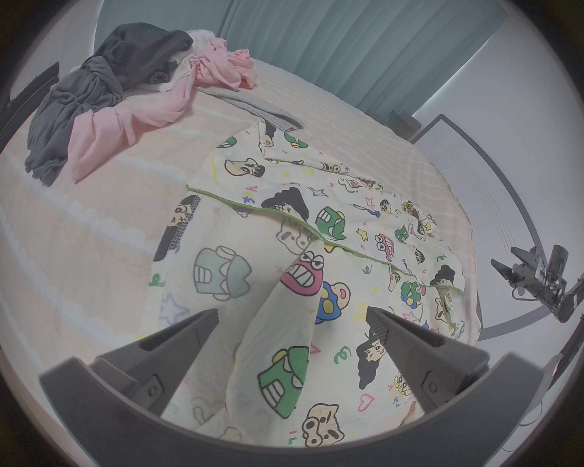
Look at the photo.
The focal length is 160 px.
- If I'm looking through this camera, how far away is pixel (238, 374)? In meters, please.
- It's about 0.077 m away.
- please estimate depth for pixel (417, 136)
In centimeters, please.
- 95.2 cm, roughly.
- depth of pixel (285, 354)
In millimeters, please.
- Roughly 91 mm from the viewpoint.
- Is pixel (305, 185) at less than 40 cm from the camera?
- Yes.
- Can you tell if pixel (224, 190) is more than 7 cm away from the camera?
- Yes.
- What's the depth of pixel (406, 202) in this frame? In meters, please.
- The depth is 0.333 m.
